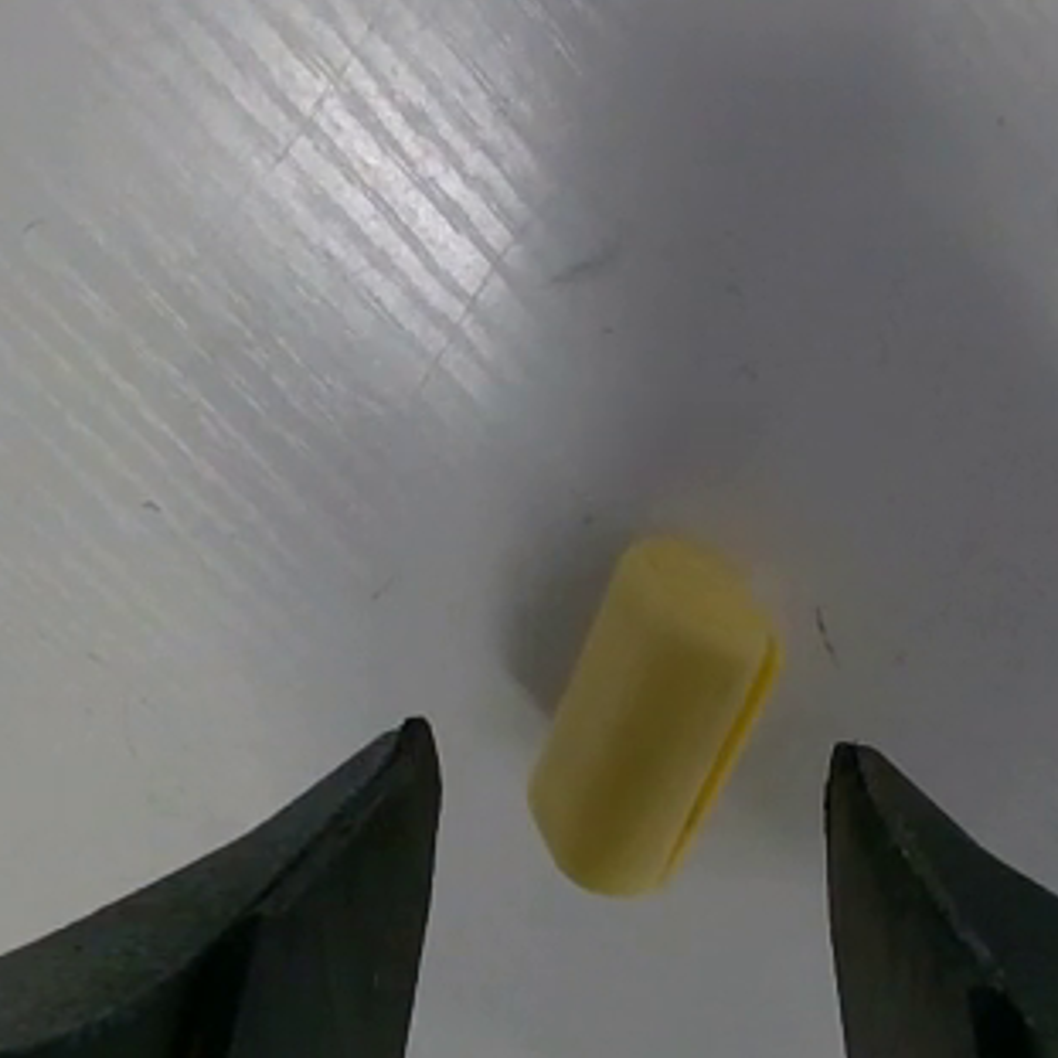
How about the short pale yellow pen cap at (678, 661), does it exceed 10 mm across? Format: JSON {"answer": true}
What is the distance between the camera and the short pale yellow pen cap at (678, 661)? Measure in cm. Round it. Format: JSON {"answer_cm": 15}
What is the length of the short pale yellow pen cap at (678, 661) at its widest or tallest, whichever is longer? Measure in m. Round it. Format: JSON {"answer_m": 0.04}
